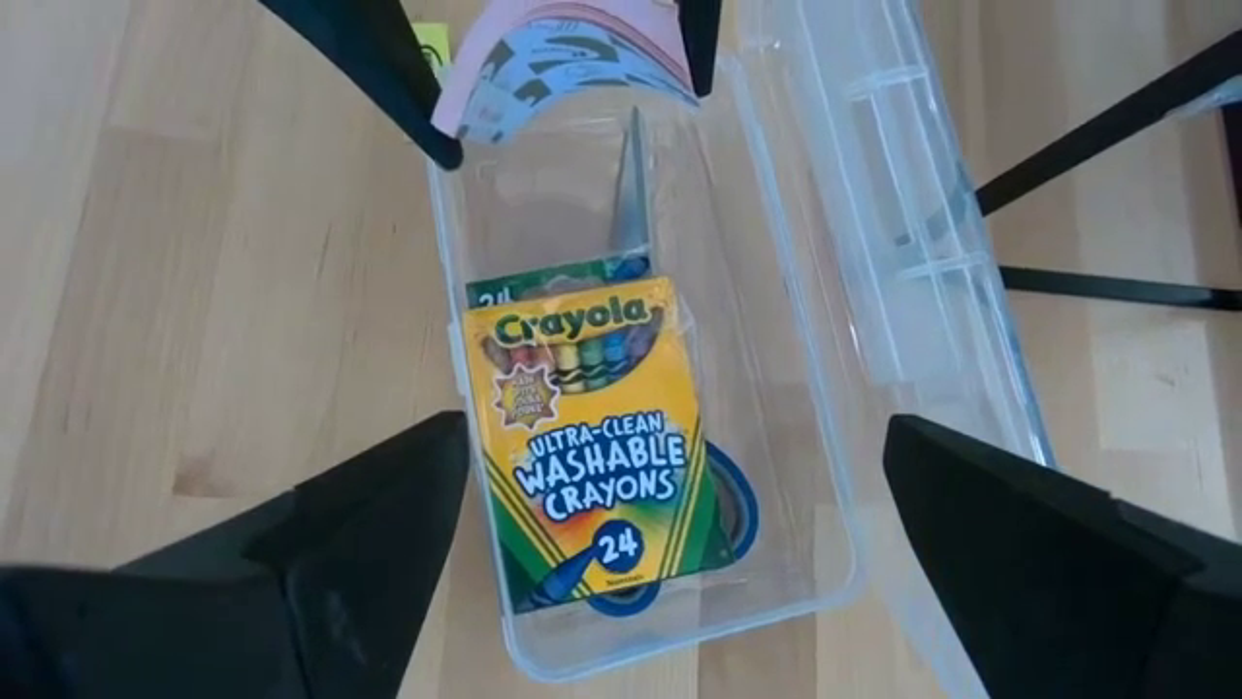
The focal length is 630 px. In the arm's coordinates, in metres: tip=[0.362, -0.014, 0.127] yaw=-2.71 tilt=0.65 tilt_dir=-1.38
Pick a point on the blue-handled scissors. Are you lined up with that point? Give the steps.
Blue-handled scissors: at (631, 177)
Going straight down, the gripper lands at: (592, 483)
Offset right in the picture ≈ 0.020 m
Offset up in the picture ≈ 0.130 m
Picture right, in the arm's axes = (cos(yaw), sin(yaw)) = (cos(-2.71), sin(-2.71)) = (-0.908, -0.418)
Picture up, in the arm's axes = (-sin(yaw), cos(yaw)) = (0.418, -0.908)
Move = offset right × picture right + offset up × picture up = 0.020 × (-0.908, -0.418) + 0.130 × (0.418, -0.908) = (0.036, -0.126) m
Goal = tip + move = (0.362, -0.014) + (0.036, -0.126) = (0.398, -0.140) m
Distance to move = √(0.036² + (-0.126)²) = 0.131 m
Lined up (within 0.02 m)? 0.131 ≥ 0.02, so no
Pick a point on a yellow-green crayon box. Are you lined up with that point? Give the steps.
Yellow-green crayon box: at (585, 437)
Going straight down, the gripper lands at: (592, 483)
Offset right in the picture ≈ -0.002 m
Offset up in the picture ≈ 0.014 m
Picture right, in the arm's axes = (cos(yaw), sin(yaw)) = (cos(-2.71), sin(-2.71)) = (-0.908, -0.418)
Picture up, in the arm's axes = (-sin(yaw), cos(yaw)) = (0.418, -0.908)
Move = offset right × picture right + offset up × picture up = -0.002 × (-0.908, -0.418) + 0.014 × (0.418, -0.908) = (0.008, -0.012) m
Goal = tip + move = (0.362, -0.014) + (0.008, -0.012) = (0.370, -0.026) m
Distance to move = √(0.008² + (-0.012)²) = 0.014 m
Lined up (within 0.02 m)? 0.014 < 0.02, so yes
